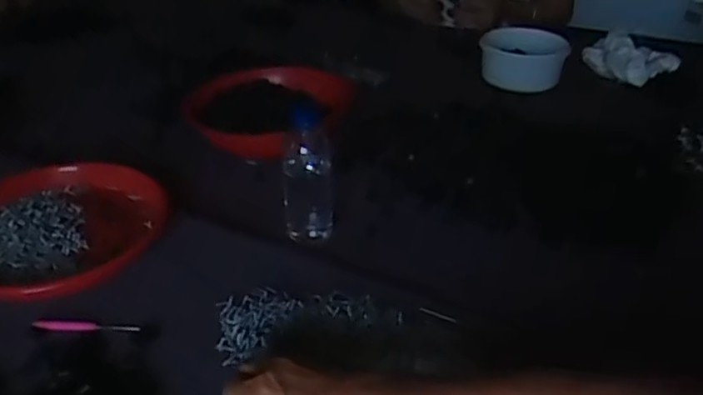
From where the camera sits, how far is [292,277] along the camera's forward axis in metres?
0.699

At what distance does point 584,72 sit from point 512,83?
13.4 cm

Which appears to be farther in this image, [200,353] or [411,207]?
[411,207]

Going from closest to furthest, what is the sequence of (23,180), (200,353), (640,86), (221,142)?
(200,353) < (23,180) < (221,142) < (640,86)

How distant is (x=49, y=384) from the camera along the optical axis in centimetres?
56.2

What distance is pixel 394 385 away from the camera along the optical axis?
18.80 inches

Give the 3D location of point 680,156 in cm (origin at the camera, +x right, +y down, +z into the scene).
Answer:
(48.1, -6.0, 93.1)

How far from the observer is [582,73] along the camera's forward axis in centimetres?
114.8

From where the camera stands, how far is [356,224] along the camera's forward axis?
0.824 meters

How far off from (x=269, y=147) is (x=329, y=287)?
0.266 meters

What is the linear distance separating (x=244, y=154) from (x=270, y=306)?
312 mm

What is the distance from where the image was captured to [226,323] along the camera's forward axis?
0.643 m

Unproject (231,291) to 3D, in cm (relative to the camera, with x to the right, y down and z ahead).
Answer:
(-12.9, 10.0, 68.1)

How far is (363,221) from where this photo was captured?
32.77 inches

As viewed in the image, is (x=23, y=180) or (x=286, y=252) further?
(x=23, y=180)

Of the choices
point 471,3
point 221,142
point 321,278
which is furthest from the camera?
point 471,3

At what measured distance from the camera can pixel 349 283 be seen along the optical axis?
0.693m

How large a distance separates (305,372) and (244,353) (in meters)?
0.138

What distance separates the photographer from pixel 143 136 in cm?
110.3

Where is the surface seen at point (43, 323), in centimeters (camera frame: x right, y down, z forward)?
(-30.5, 12.5, 63.2)

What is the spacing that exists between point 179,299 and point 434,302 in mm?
272

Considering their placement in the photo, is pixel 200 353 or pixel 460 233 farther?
pixel 460 233

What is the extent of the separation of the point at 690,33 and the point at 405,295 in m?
2.113
